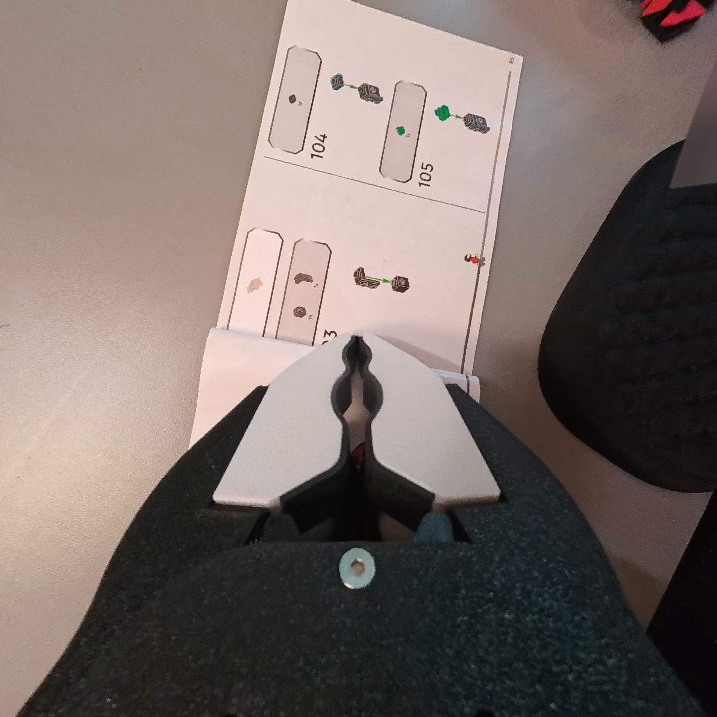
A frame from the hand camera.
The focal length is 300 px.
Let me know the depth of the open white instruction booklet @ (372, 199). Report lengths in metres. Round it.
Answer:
The photo places the open white instruction booklet @ (372, 199) at a depth of 0.15 meters.
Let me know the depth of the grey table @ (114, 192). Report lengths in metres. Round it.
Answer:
The photo places the grey table @ (114, 192) at a depth of 0.14 meters.
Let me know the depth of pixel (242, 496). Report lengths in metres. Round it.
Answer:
The photo places pixel (242, 496) at a depth of 0.06 meters.
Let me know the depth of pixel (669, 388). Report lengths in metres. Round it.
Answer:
The photo places pixel (669, 388) at a depth of 0.15 meters.
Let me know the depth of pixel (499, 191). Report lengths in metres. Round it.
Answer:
The photo places pixel (499, 191) at a depth of 0.16 meters.
